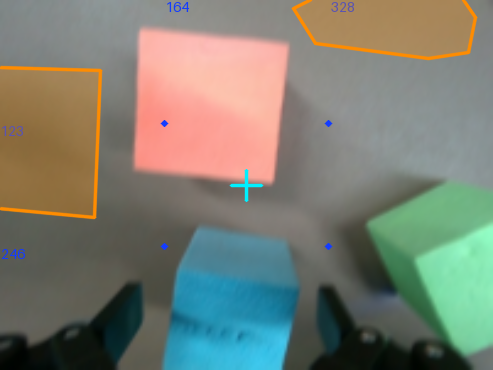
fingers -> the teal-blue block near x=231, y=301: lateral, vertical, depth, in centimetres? right: 0.2, then up: 1.3, then back: 2.7
